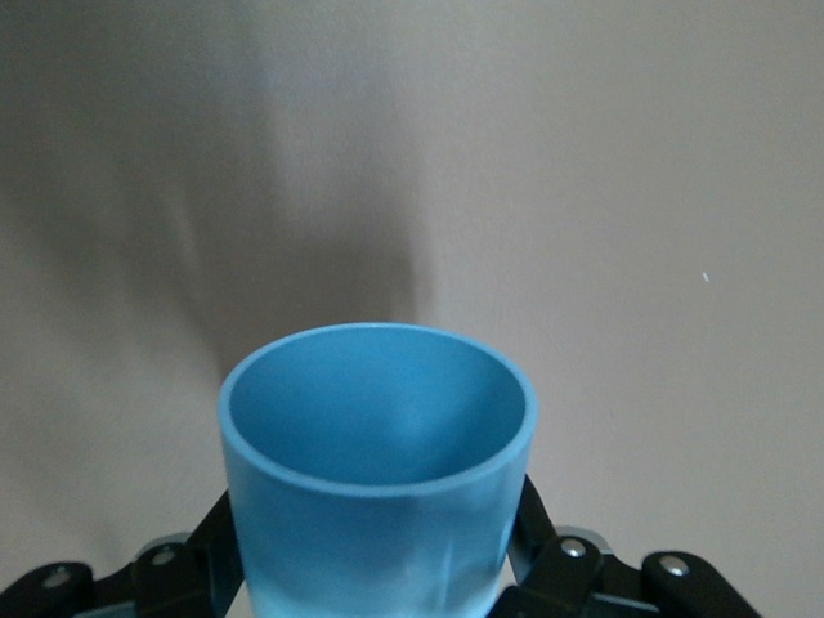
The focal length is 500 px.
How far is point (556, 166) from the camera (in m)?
0.206
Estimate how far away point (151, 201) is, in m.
0.175
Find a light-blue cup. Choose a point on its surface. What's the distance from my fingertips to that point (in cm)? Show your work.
Where the fingertips would meet: at (382, 492), depth: about 16.4 cm
Light-blue cup: at (376, 438), depth: about 16.3 cm
Forward = object depth - fingertip depth = 16.3 - 16.4 = -0.1 cm
Right of the fingertips: about -0.2 cm
Down from the fingertips: about -1.8 cm
Straight-line distance = sqrt(forward^2 + right^2 + down^2) = sqrt((-0.1)^2 + (-0.2)^2 + (-1.8)^2) = 1.8 cm
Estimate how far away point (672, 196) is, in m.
0.221
